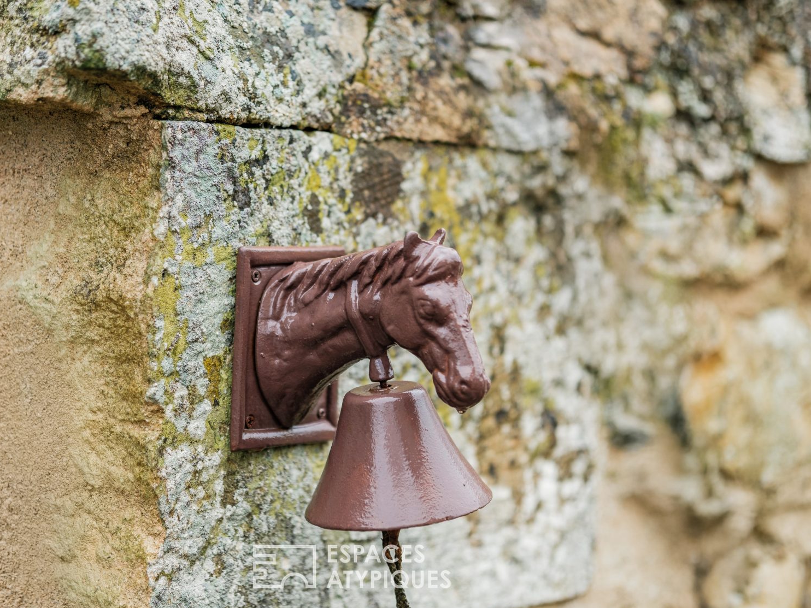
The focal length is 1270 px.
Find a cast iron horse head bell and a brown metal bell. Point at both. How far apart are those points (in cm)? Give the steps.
Cast iron horse head bell: pixel (377, 414), depth ~ 79.5 cm
Brown metal bell: pixel (392, 465), depth ~ 78.6 cm
Gap across the image ~ 3.2 cm
Depth gap = 79.5 - 78.6 = 0.9 cm
Distance = sqrt(gap across the image**2 + depth gap**2) = sqrt(3.2**2 + 0.9**2) = 3.3 cm
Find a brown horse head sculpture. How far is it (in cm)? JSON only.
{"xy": [366, 323], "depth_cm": 79.8}
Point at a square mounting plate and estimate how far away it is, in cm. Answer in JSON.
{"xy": [245, 381], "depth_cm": 85.7}
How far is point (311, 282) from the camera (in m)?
0.840
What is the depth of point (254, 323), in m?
0.857
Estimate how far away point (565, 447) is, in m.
1.087
